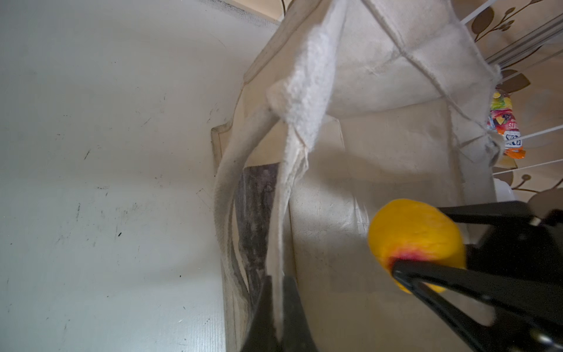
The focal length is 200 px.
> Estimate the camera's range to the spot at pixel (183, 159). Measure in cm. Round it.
31 cm, roughly.
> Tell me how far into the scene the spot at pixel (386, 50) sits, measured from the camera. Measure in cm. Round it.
It's about 14 cm away.
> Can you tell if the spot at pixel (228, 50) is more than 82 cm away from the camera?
no
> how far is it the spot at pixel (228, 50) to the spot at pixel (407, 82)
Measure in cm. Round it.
Just about 36 cm.
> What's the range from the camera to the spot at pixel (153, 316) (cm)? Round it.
Depth: 25 cm.
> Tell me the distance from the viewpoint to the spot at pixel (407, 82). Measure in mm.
Looks like 172 mm.
